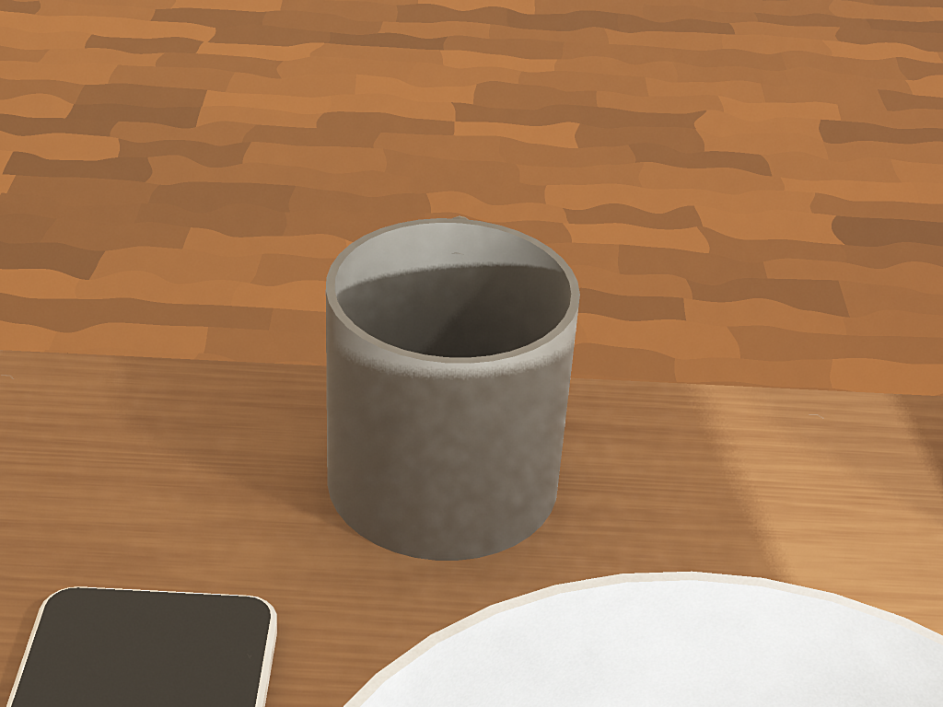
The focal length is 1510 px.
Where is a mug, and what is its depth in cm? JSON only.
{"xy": [448, 419], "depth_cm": 49.5}
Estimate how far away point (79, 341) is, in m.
1.688
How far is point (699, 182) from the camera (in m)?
2.037
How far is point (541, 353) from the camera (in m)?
0.493
